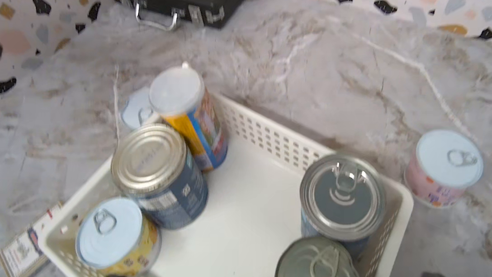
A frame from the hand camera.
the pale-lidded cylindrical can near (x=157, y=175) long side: 13.2 centimeters
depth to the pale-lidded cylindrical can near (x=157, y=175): 33.1 centimeters
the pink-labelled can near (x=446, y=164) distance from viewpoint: 36.8 centimeters
